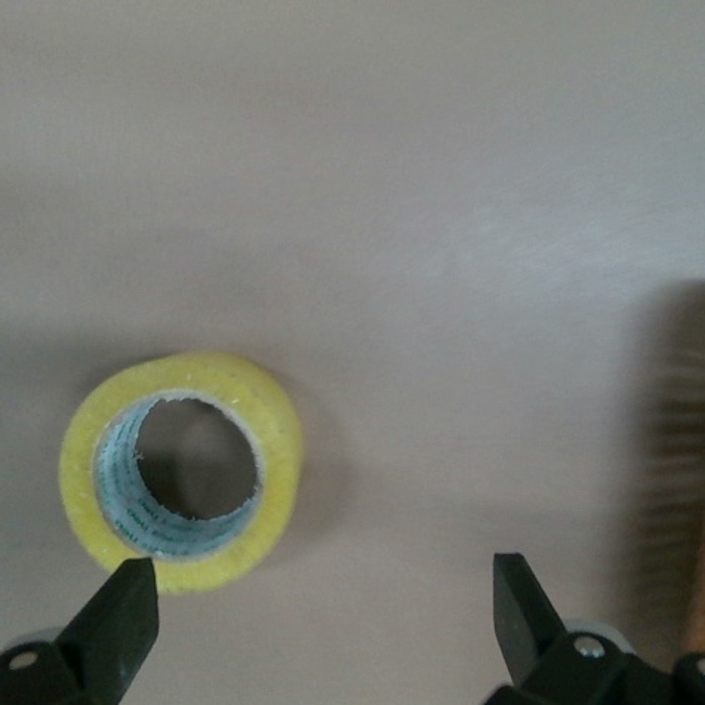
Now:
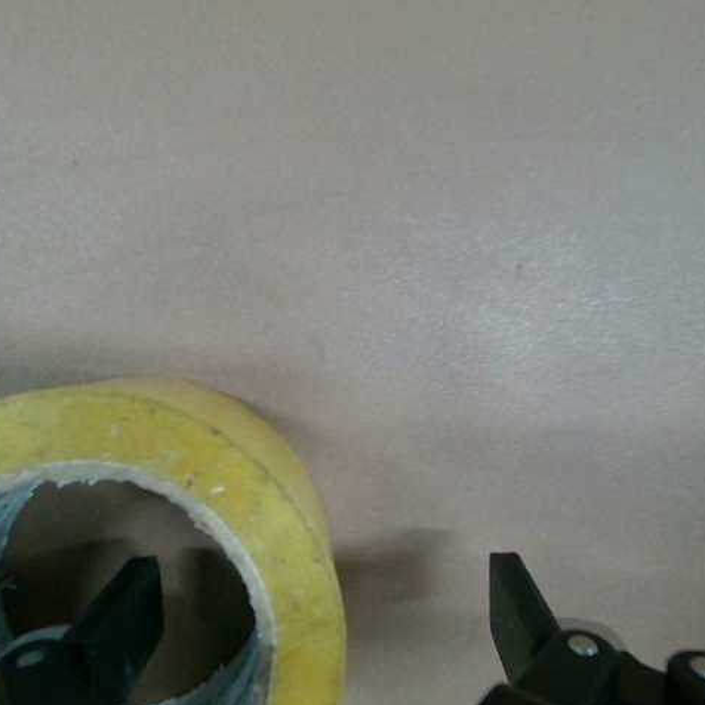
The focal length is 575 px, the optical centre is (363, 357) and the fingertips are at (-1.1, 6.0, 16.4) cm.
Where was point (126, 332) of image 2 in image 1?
[191, 325]
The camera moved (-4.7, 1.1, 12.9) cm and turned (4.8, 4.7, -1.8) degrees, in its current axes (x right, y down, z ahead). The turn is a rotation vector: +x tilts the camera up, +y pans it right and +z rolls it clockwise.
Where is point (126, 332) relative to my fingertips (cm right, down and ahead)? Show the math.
Match in image 1: (191, 325)
Lens distortion: small
Without the rotation = (191, 325) rotated by (-4.8, -4.7, 1.8) degrees = (139, 367)
Shift in y = 367 - 332 = 35 px
Pixels from centre = 367 - 357 = 10 px
Depth = (focal length * move down - pixels from centre * move ahead) / shift = (575 * 1.1 - 10 * 12.9) / 35 = (632.5 - 129) / 35 = 503.5 / 35 = 14.4 cm
Right of the camera = (x - centre x) * depth / focal length = (126 - 363) * 14.4 / 575 = -5.9 cm
Down from the camera = (y - centre y) * depth / focal length = (332 - 357) * 14.4 / 575 = -0.6 cm
From the fingertips = (right, down, depth) - fingertips = (-5.9, -0.6, 14.4) - (-1.1, 6.0, 16.4) = (-4.8, -6.6, -2.0) cm
Would closing now pinch that exact spot? no
